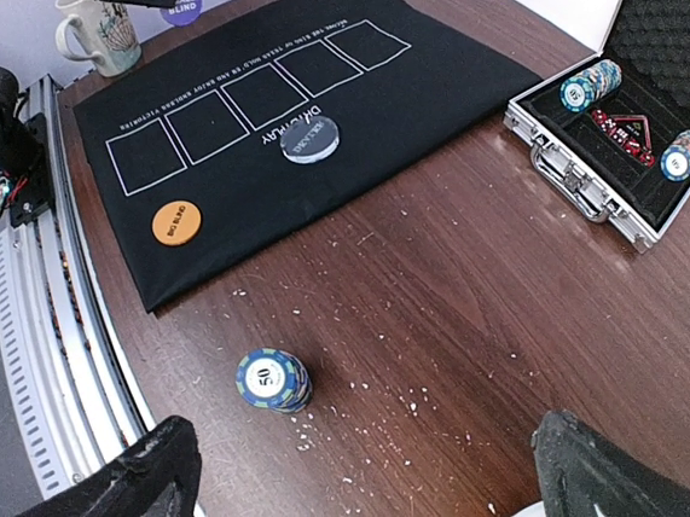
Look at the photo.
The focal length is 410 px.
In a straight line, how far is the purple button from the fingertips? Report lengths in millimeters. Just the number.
413
